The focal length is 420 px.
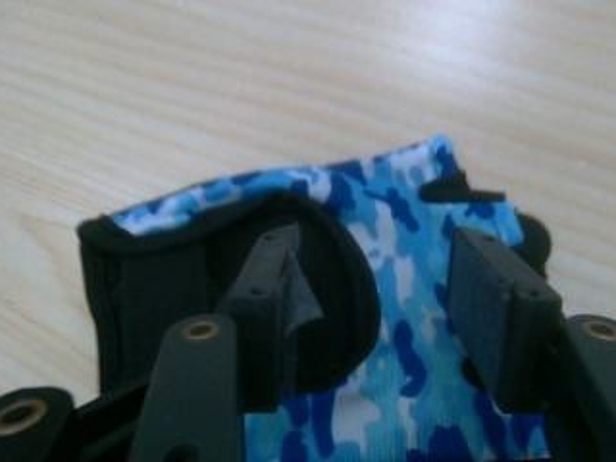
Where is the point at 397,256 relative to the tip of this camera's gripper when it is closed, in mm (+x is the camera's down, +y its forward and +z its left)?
(0, -10, -6)

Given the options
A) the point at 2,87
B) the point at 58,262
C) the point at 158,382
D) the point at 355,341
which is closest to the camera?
the point at 158,382

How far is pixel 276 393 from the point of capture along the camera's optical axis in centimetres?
7.0

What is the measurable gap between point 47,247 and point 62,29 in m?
0.102

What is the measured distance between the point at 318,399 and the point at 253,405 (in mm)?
24

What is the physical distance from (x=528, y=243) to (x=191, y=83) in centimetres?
13.3

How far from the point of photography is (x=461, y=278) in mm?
87

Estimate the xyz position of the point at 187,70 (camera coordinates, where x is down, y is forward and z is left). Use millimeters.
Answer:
(-64, 168, 47)

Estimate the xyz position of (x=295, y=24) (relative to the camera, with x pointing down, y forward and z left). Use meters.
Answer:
(-0.086, 0.174, 0.005)

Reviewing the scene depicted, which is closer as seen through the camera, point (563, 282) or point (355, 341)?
point (355, 341)

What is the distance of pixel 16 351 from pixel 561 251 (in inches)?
6.53

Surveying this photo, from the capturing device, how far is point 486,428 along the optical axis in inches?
3.31

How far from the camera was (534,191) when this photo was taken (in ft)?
0.434

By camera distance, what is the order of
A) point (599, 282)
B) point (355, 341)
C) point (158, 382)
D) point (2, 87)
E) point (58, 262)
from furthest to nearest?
point (2, 87) → point (58, 262) → point (599, 282) → point (355, 341) → point (158, 382)

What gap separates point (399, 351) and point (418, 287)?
1.6 cm

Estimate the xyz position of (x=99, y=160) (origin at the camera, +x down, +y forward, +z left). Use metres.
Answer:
(-0.025, 0.154, 0.074)

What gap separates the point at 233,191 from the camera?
0.115 meters

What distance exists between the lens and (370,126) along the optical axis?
0.489 ft

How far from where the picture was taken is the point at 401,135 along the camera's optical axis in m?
0.146

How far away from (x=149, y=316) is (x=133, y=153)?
0.076m

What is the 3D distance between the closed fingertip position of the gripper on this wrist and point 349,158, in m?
0.045

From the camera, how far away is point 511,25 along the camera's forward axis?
163 mm

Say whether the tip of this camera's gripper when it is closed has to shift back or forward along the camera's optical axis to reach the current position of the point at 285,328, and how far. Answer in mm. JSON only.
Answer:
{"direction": "back", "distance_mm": 34}

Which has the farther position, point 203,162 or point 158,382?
point 203,162

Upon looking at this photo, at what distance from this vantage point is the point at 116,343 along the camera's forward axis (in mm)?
100

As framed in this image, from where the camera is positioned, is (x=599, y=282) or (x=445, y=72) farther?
(x=445, y=72)

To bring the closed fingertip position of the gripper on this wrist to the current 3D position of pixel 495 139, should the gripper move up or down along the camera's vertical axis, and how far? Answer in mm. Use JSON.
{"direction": "up", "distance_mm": 38}
